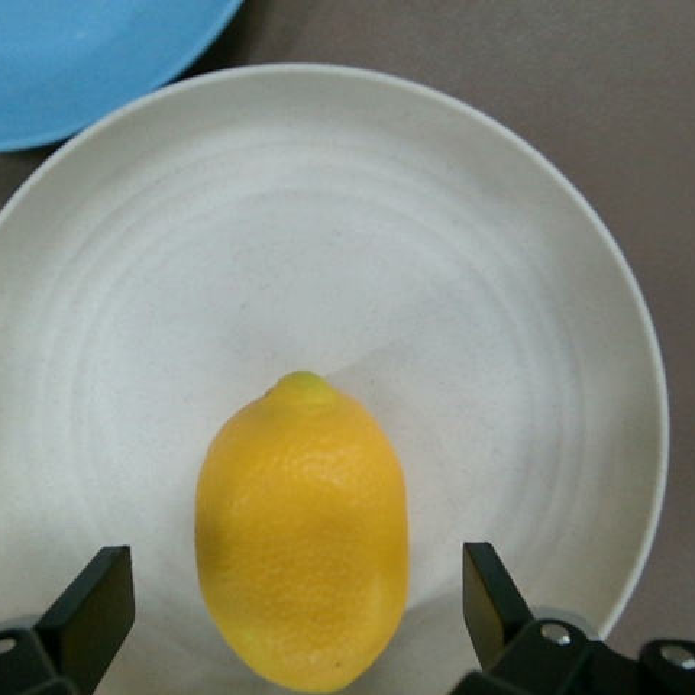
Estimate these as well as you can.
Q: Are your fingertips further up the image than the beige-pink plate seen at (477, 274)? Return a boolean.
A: False
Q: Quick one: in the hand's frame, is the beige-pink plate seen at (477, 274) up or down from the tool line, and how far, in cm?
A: Up: 8.1 cm
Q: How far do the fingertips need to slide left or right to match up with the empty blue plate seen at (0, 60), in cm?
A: Left: 9.7 cm
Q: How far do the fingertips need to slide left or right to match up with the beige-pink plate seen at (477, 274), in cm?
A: Right: 5.6 cm
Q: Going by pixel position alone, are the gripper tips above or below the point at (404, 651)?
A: Above
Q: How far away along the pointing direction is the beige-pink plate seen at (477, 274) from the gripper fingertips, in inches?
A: Around 0.9 in
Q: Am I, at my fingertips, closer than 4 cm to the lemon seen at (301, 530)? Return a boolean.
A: True
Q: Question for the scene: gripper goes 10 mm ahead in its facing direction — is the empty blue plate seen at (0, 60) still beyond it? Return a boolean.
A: True
